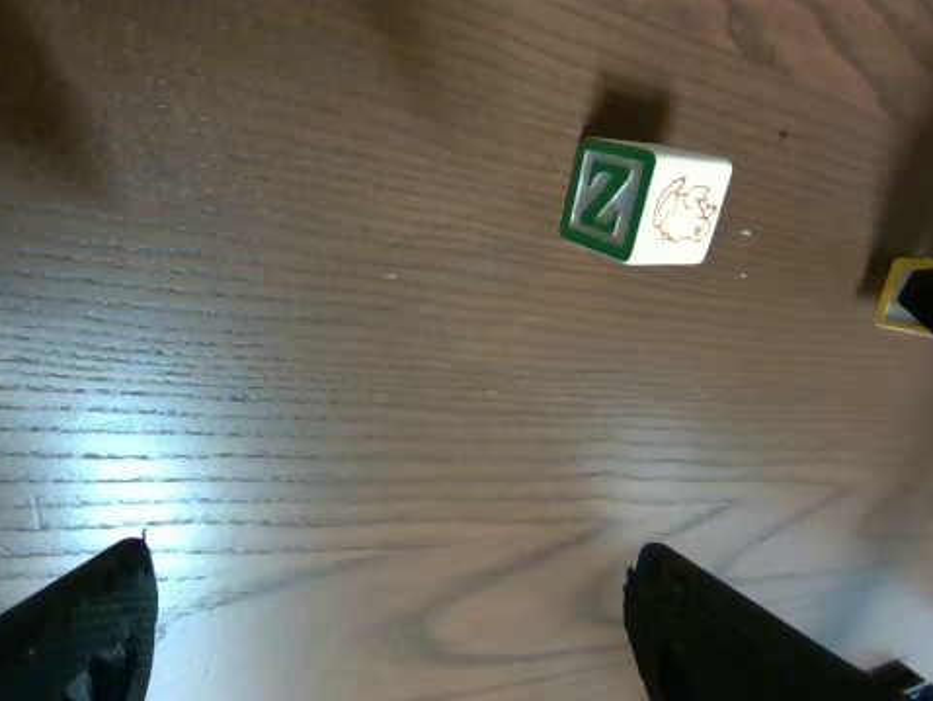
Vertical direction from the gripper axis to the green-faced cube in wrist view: Up
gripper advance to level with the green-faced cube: 9 centimetres
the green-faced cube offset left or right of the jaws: Right by 7 centimetres
